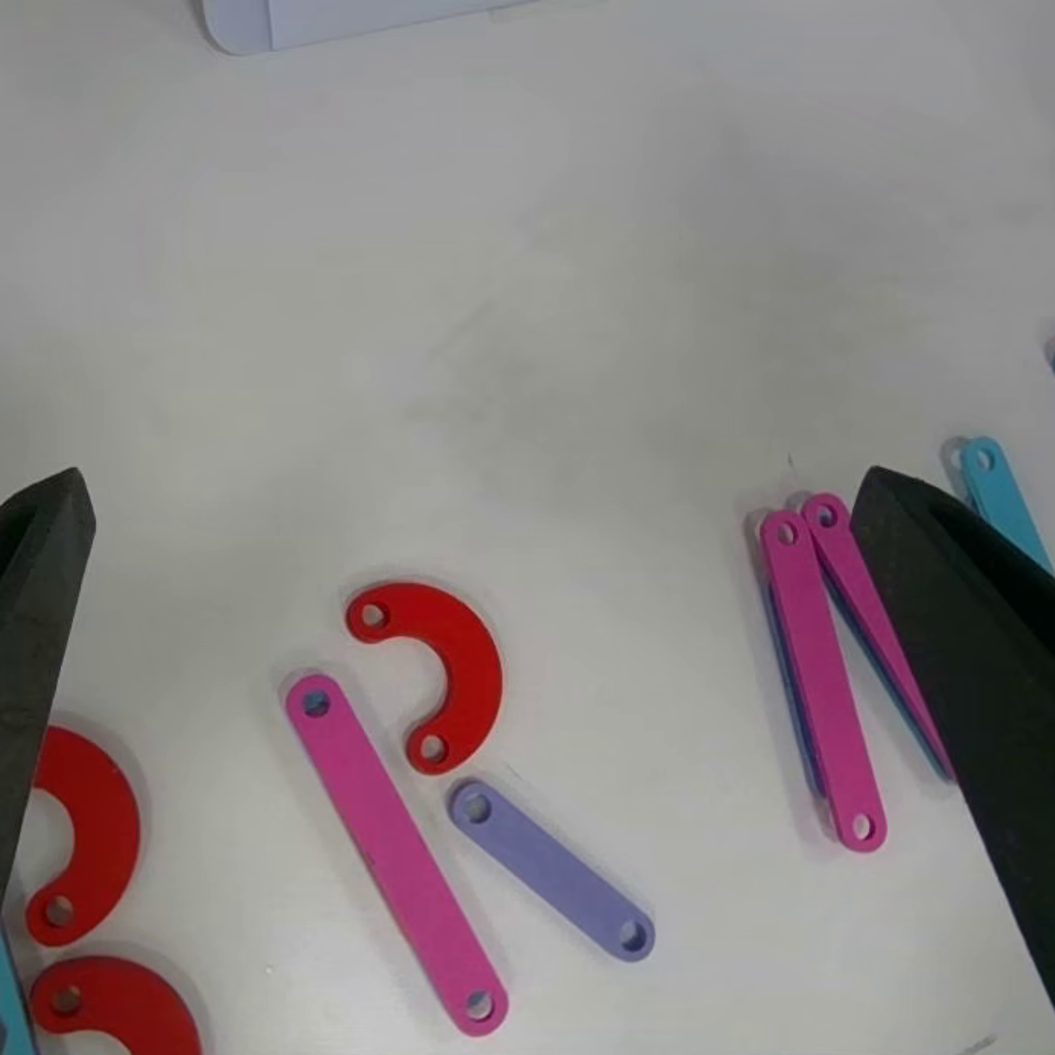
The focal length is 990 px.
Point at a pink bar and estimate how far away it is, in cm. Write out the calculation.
Position in the image: (422, 903)
Edges: (302, 680), (491, 1030)
Span in the image = √((491 − 302)² + (1030 − 680)²) = 398 px
True span ≈ 13.2 cm
Distance = focal length × true span / span in the image = 990 × 13.2 / 398 = 32.8 cm
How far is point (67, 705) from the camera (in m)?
0.33
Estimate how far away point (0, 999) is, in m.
0.29
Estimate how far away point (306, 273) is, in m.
0.38
